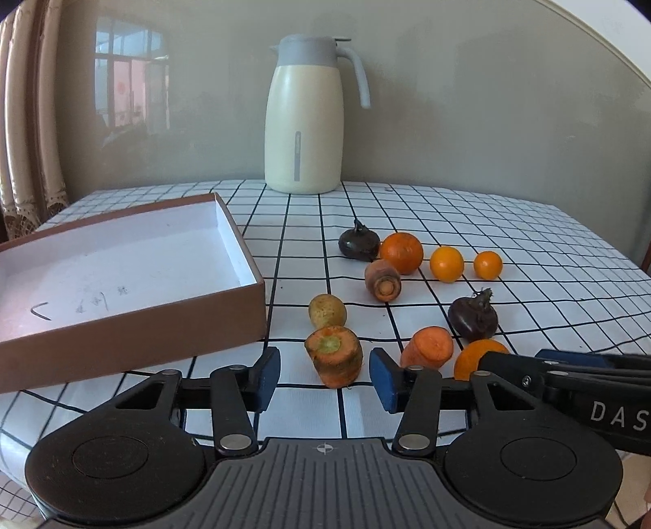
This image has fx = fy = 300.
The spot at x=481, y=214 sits 0.475 m from the camera.
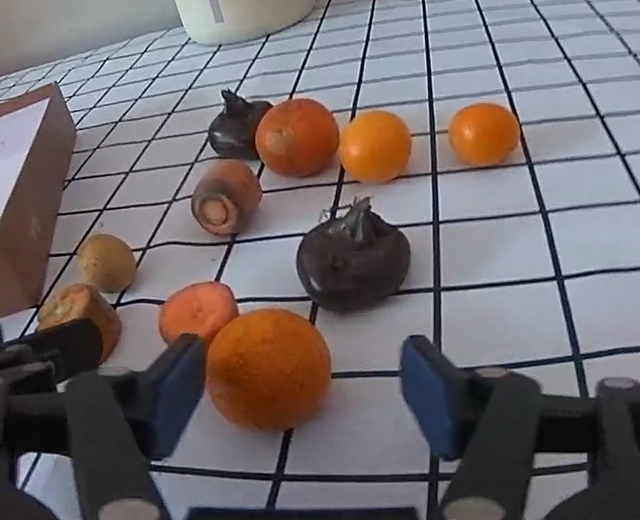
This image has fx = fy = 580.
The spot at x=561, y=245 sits 0.221 m from the camera.
